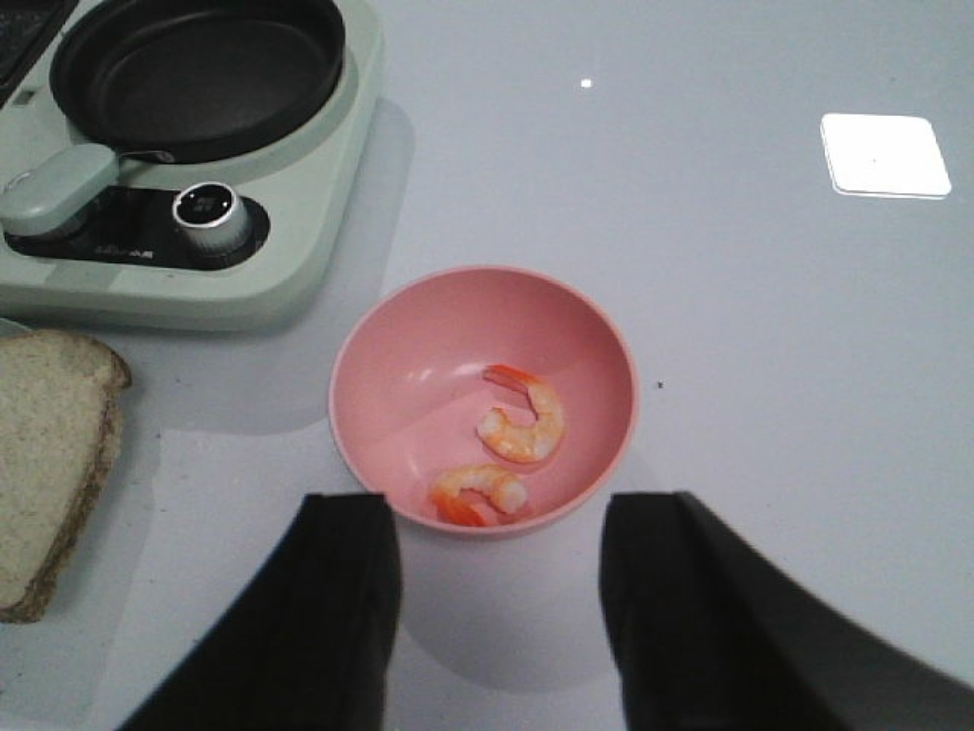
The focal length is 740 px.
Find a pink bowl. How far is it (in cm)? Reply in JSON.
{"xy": [411, 396], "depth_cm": 36.4}
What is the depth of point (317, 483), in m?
0.366
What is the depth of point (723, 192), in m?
0.464
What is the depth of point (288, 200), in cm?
39.5
